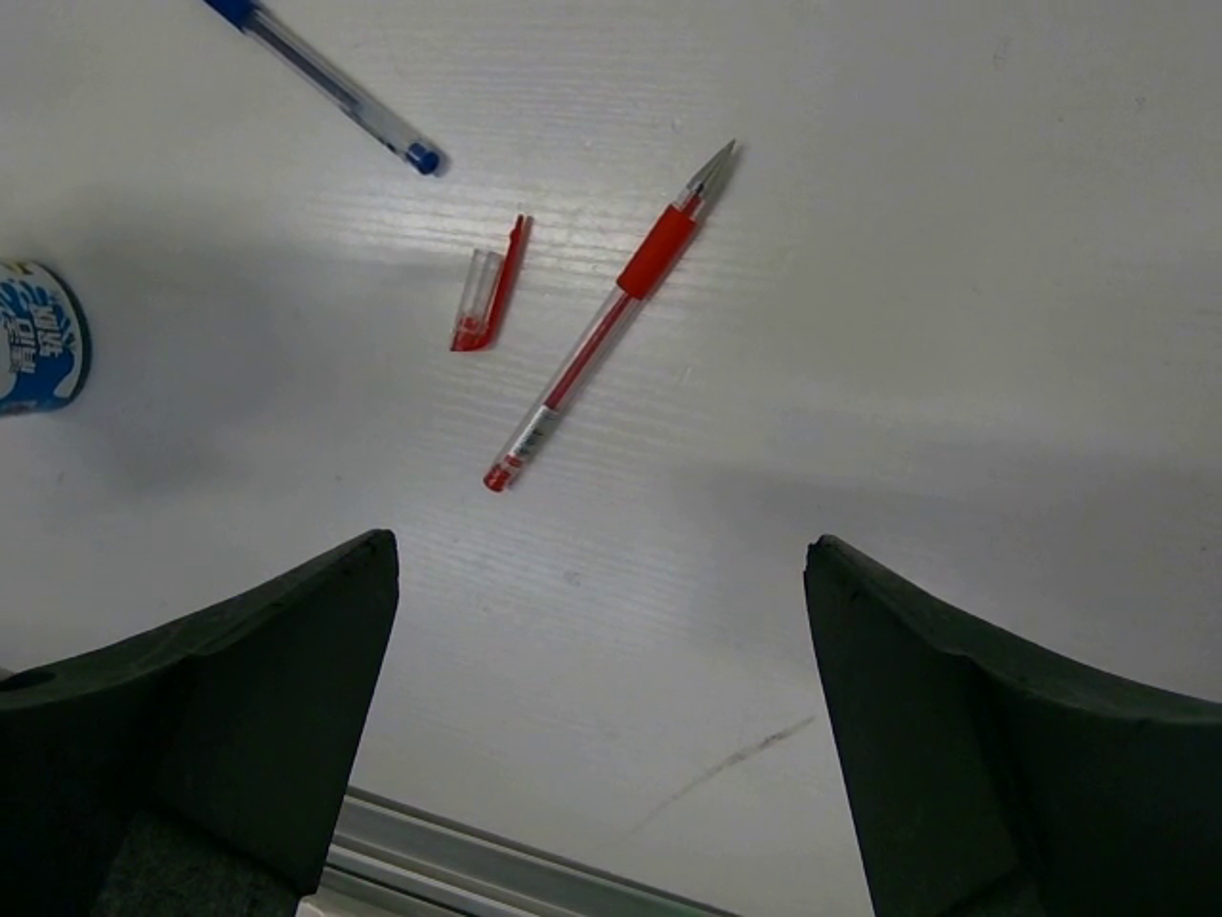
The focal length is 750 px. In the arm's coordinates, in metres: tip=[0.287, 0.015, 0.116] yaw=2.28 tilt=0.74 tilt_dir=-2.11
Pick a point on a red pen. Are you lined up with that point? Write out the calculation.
Red pen: at (676, 228)
Where the gripper would land if lowered straight down: (700, 460)
Gap right in the picture: about -0.005 m
Gap up in the picture: about 0.072 m
Picture right, in the arm's axes = (cos(yaw), sin(yaw)) = (cos(2.28), sin(2.28)) = (-0.651, 0.759)
Picture up, in the arm's axes = (-sin(yaw), cos(yaw)) = (-0.759, -0.651)
Move = gap right * picture right + gap up * picture up = -0.005 * (-0.651, 0.759) + 0.072 * (-0.759, -0.651) = (-0.051, -0.051) m
New position = tip + move = (0.287, 0.015) + (-0.051, -0.051) = (0.236, -0.036) m
Distance to move = sqrt((-0.051)^2 + (-0.051)^2) = 0.072 m
Lined up (within 0.02 m)? 0.072 >= 0.02, so no
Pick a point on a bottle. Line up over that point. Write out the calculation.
Bottle: at (44, 344)
Where the gripper would land if lowered straight down: (700, 460)
Gap right in the picture: about -0.260 m
Gap up in the picture: about 0.036 m
Picture right, in the arm's axes = (cos(yaw), sin(yaw)) = (cos(2.28), sin(2.28)) = (-0.651, 0.759)
Picture up, in the arm's axes = (-sin(yaw), cos(yaw)) = (-0.759, -0.651)
Move = gap right * picture right + gap up * picture up = -0.260 * (-0.651, 0.759) + 0.036 * (-0.759, -0.651) = (0.142, -0.221) m
New position = tip + move = (0.287, 0.015) + (0.142, -0.221) = (0.429, -0.206) m
Distance to move = sqrt(0.142^2 + (-0.221)^2) = 0.263 m
Lined up to begin with (within 0.02 m)? 0.263 >= 0.02, so no
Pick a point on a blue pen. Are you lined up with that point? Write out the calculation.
Blue pen: at (384, 125)
Where the gripper would land if lowered straight down: (700, 460)
Gap right in the picture: about -0.107 m
Gap up in the picture: about 0.109 m
Picture right, in the arm's axes = (cos(yaw), sin(yaw)) = (cos(2.28), sin(2.28)) = (-0.651, 0.759)
Picture up, in the arm's axes = (-sin(yaw), cos(yaw)) = (-0.759, -0.651)
Move = gap right * picture right + gap up * picture up = -0.107 * (-0.651, 0.759) + 0.109 * (-0.759, -0.651) = (-0.013, -0.152) m
New position = tip + move = (0.287, 0.015) + (-0.013, -0.152) = (0.274, -0.137) m
Distance to move = sqrt((-0.013)^2 + (-0.152)^2) = 0.153 m
Lined up (within 0.02 m)? 0.153 >= 0.02, so no
